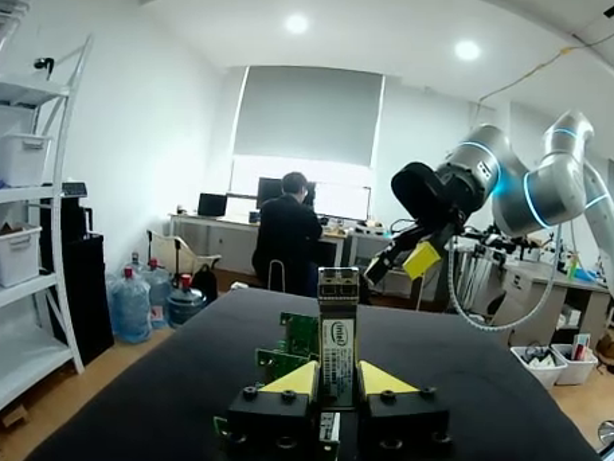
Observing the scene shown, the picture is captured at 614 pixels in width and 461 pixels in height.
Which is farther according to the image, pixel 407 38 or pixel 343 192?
pixel 343 192

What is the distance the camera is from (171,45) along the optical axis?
6.712ft

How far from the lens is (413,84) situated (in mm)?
2838

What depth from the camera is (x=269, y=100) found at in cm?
309.4

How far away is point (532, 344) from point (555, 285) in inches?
18.50

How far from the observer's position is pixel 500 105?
8.678 ft

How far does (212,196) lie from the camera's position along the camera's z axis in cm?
276.8

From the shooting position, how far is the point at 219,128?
127.28 inches

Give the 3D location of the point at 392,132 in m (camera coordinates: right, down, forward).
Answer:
(0.925, -1.107, 2.909)

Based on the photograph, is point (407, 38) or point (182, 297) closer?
point (182, 297)

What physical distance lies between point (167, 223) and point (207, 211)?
1.490ft

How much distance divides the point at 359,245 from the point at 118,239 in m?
2.279

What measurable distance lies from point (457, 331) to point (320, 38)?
272.4cm

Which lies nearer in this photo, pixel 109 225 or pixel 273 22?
pixel 109 225

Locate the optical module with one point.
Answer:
(337, 333)

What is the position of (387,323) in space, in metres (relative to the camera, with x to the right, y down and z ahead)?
(0.183, 0.212, 0.605)

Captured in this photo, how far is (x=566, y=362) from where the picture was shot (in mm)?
1164

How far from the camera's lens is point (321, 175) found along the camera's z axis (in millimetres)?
3063
